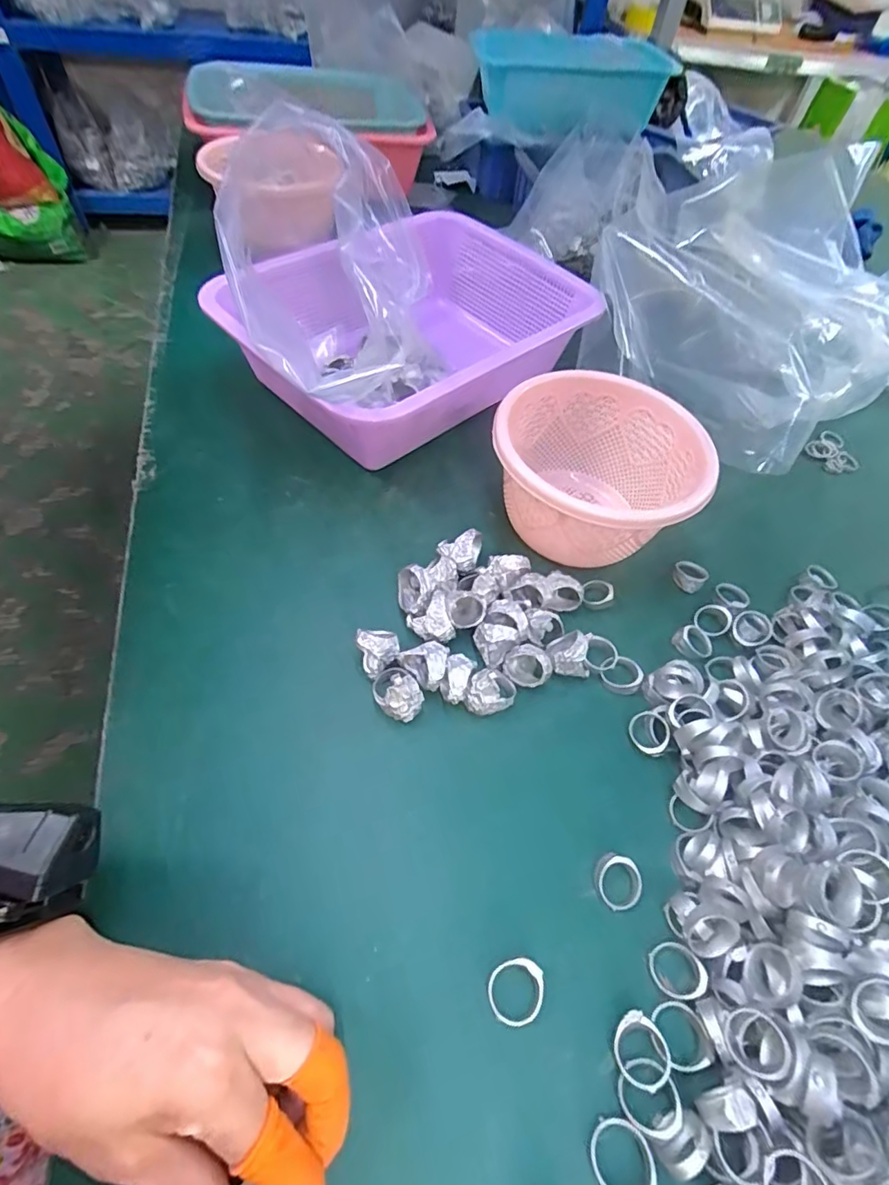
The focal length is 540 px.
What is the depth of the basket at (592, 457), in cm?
39.7
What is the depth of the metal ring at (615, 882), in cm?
28.1
